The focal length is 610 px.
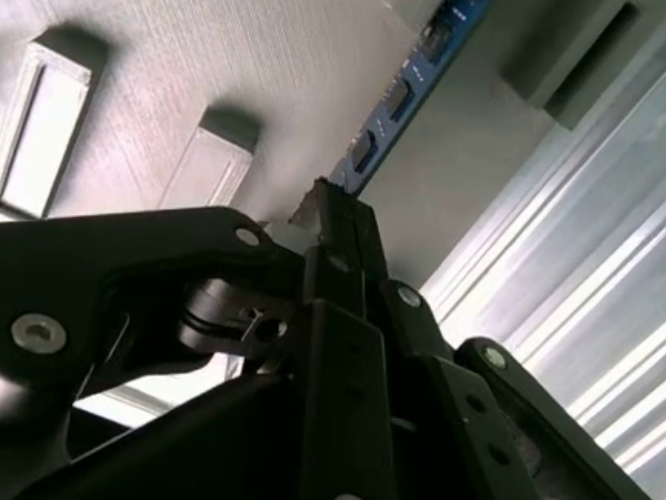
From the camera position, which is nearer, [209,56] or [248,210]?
[209,56]

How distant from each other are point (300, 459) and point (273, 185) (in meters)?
0.124

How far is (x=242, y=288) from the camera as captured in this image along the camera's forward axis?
0.358ft

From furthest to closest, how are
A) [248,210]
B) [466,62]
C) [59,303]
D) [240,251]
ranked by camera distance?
[248,210], [466,62], [240,251], [59,303]

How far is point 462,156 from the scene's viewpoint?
0.183 m

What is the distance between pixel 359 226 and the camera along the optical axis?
0.481 ft

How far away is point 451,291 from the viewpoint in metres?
0.215

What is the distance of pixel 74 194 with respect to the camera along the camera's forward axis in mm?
184

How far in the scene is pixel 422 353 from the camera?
113 millimetres

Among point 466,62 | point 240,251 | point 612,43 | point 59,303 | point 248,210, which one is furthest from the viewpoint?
point 248,210

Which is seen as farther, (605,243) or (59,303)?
(605,243)

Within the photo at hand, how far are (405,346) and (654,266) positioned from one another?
13.9 centimetres

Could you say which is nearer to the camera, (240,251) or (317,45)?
(240,251)

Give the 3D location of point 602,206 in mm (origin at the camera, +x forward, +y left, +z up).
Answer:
(201, -86, 14)

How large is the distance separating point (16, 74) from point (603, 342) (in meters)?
0.216

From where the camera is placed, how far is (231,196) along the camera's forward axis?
0.571 ft

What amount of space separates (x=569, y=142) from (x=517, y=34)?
0.041 m

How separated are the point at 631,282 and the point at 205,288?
167 mm

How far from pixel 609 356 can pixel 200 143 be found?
0.171m

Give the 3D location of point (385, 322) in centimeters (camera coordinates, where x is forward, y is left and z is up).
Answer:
(12.1, -1.0, -1.4)

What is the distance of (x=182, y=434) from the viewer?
0.242ft

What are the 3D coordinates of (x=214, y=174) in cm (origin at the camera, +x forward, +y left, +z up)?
(17.1, 3.4, 2.1)

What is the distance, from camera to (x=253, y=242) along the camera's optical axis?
11.5cm
